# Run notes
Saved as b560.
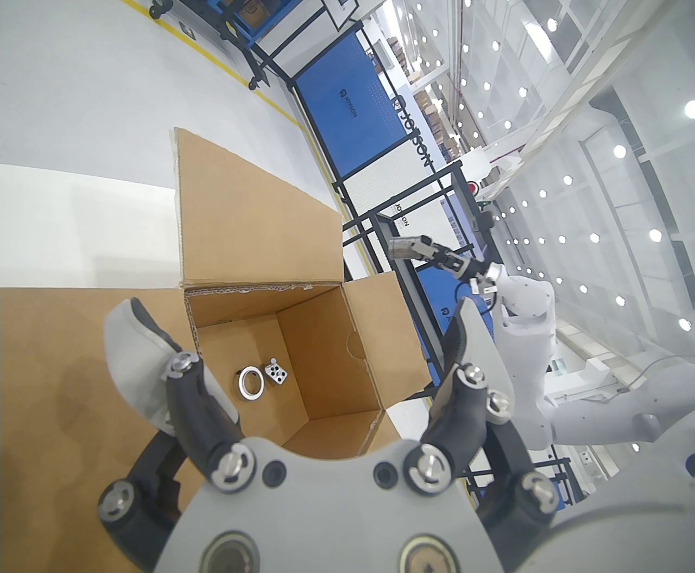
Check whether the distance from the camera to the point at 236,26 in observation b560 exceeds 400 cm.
Nope.

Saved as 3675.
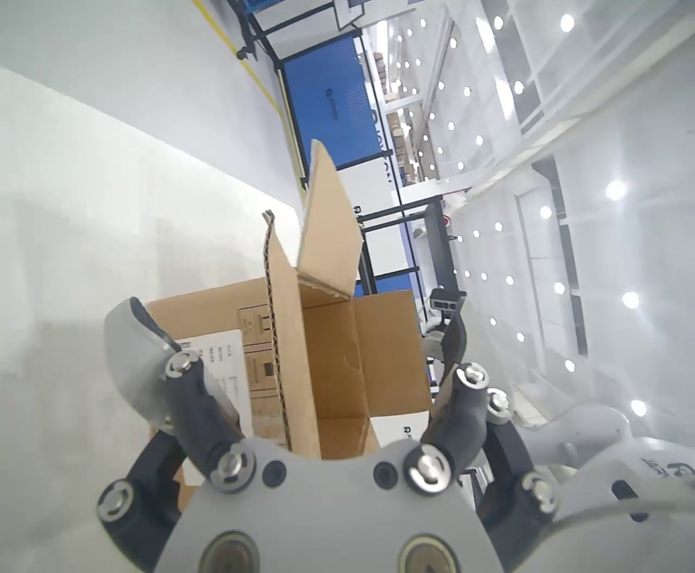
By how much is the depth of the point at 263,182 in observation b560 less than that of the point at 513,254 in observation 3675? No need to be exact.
463 cm.

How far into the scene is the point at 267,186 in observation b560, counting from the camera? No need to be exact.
~28 cm.

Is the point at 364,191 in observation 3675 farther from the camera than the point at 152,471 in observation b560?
Yep.

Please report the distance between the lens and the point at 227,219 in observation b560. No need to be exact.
~23 cm.

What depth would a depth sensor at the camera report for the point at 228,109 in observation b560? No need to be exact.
~187 cm.

